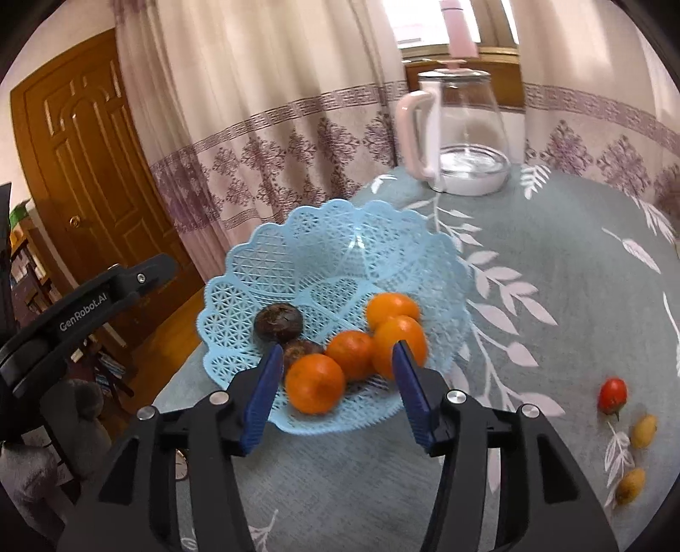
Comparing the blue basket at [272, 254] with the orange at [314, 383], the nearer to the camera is the orange.
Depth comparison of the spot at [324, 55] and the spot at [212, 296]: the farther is the spot at [324, 55].
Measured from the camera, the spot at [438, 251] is 20.6 centimeters away.
